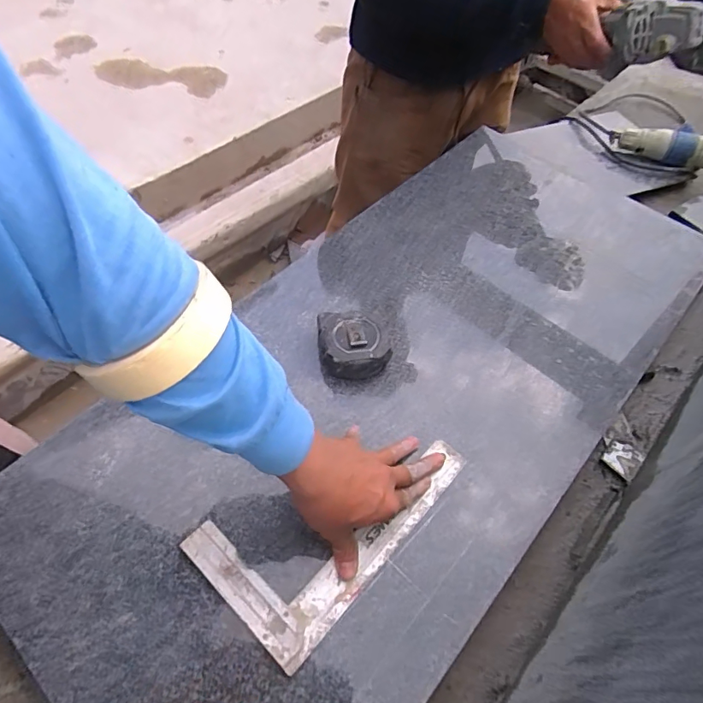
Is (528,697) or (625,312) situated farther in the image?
(625,312)

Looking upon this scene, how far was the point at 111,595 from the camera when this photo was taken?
1.423ft

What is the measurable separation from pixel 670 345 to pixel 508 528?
1.226 ft

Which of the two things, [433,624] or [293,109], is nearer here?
[433,624]

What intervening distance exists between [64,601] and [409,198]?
65.6 centimetres

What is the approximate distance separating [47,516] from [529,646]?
0.473 meters

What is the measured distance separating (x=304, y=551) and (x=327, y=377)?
19.3 centimetres

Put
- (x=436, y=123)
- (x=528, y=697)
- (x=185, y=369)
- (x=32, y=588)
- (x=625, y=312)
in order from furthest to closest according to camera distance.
(x=436, y=123) > (x=625, y=312) > (x=32, y=588) > (x=528, y=697) > (x=185, y=369)

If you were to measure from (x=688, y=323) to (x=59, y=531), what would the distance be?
0.807 metres

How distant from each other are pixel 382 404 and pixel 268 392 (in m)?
0.251

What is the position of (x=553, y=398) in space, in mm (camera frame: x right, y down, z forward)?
(238, 55, 572)

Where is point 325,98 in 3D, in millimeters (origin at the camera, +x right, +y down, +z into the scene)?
(-107, -1035, 1983)

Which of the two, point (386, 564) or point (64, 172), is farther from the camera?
point (386, 564)

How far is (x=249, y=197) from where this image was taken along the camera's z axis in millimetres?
1642

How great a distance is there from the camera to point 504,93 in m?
1.037

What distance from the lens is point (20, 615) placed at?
0.422 metres

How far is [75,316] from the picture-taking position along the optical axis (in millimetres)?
234

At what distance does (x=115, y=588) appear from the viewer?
17.18 inches

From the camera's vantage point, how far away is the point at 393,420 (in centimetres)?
53.8

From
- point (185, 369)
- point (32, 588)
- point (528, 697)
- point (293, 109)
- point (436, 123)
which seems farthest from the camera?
point (293, 109)

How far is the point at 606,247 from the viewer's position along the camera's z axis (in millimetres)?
708

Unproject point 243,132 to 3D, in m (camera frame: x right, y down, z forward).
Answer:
(-0.419, -0.846, 1.877)

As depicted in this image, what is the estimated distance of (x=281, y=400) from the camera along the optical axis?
327 millimetres
